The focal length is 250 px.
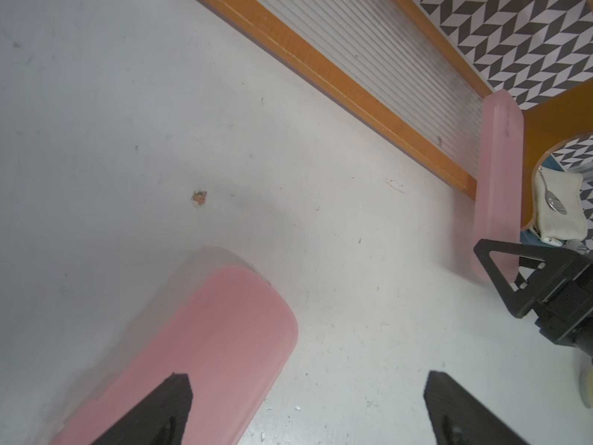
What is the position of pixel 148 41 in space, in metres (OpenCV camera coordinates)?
(-0.106, -0.121, 0.184)

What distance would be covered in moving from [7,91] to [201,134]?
4.04 inches

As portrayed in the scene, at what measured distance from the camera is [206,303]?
16.0 centimetres

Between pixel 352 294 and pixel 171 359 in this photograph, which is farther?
pixel 352 294

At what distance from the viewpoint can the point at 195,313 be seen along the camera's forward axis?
156mm

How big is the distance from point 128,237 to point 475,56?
57.8 centimetres

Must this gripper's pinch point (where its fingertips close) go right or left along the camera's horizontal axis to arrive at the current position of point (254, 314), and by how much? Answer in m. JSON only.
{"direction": "left", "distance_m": 0.029}

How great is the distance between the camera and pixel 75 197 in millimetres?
143

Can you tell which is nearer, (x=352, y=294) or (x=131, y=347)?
(x=131, y=347)

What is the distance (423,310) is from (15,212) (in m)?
0.341

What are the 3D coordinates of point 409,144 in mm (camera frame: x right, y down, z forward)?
(122, -78, 276)

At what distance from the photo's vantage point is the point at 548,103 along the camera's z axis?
15.54 inches

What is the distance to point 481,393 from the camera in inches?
11.89

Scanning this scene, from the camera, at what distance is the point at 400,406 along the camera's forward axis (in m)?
0.233

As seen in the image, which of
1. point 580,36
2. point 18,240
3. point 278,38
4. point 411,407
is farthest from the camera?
point 580,36

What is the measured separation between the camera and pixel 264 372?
169mm

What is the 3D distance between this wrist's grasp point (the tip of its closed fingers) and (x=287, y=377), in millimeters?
106

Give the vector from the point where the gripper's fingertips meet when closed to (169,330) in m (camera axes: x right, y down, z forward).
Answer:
(-0.076, 0.007, 0.055)

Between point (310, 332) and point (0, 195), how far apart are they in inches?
8.12

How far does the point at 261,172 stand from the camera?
209mm

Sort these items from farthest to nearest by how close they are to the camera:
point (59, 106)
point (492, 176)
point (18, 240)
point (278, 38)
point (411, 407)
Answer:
point (492, 176) > point (411, 407) > point (278, 38) > point (59, 106) > point (18, 240)

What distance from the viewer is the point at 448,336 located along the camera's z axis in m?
0.291

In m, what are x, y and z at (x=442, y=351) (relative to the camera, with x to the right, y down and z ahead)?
(0.166, 0.138, 0.280)

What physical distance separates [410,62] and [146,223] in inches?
13.39

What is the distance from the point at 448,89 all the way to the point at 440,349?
0.316 meters

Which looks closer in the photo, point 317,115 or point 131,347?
point 131,347

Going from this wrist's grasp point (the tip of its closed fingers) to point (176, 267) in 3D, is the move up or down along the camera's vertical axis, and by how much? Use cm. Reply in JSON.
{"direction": "up", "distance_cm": 2.7}
